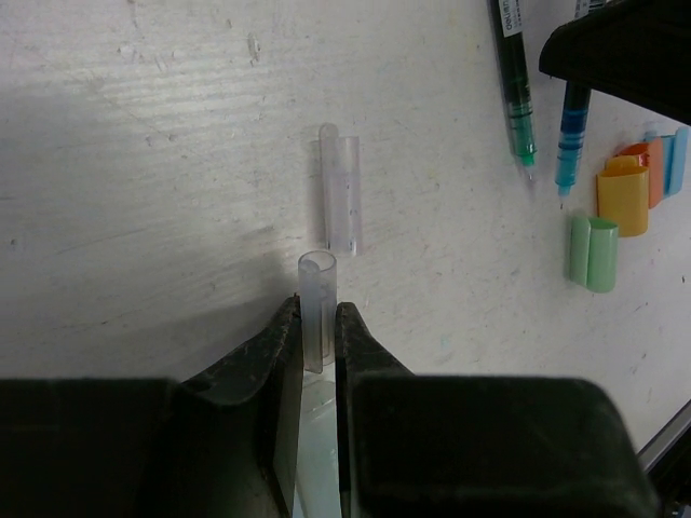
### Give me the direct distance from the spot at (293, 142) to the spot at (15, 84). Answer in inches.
Just about 2.9 inches.

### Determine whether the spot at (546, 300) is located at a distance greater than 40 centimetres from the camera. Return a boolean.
False

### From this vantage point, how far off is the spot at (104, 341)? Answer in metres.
0.119 metres from the camera.

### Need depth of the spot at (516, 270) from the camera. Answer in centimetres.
Approximately 21.8 centimetres.

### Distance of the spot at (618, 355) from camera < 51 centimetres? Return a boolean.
True

